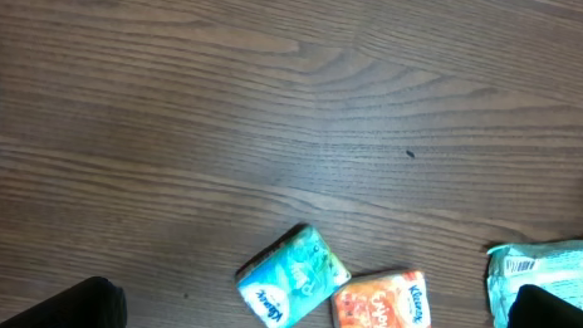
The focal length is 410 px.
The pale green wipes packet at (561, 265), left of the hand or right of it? right
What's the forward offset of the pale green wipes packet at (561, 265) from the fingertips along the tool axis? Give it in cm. 19.5 cm
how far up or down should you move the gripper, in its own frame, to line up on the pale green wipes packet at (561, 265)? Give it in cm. down 15.8 cm
